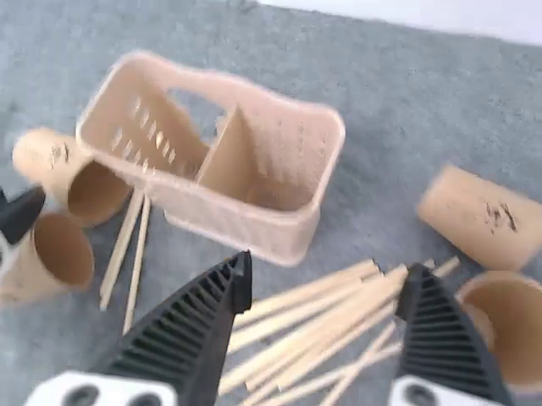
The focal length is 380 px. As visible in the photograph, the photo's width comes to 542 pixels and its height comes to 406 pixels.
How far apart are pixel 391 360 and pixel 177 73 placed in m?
0.28

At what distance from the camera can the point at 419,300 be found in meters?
0.10

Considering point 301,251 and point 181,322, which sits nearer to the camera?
point 181,322

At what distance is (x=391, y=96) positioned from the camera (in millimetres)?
392

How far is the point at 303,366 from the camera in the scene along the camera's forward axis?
12.83 inches

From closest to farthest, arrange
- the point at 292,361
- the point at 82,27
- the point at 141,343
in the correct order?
the point at 141,343 → the point at 292,361 → the point at 82,27

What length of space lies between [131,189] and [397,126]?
27.2 centimetres

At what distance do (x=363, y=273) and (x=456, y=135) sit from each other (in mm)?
164

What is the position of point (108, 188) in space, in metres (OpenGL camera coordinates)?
(-0.160, 0.012, -0.388)

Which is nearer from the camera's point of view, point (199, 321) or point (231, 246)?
point (199, 321)

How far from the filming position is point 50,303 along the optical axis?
1.207ft

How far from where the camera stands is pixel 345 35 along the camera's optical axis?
0.42 meters

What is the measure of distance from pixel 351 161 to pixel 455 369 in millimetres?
305

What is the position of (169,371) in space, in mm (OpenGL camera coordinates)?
(-21, -37, -82)

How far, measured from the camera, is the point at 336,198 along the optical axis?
14.36 inches

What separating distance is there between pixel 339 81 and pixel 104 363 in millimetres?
375

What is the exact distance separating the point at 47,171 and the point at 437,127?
369 mm

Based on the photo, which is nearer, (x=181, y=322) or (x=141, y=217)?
(x=181, y=322)

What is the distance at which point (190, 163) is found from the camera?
371 mm

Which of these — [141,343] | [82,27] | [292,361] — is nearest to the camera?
[141,343]

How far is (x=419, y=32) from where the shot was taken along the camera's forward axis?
414 mm

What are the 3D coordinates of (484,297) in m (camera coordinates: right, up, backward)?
(0.169, -0.076, -0.301)

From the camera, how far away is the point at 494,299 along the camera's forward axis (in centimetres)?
29.9
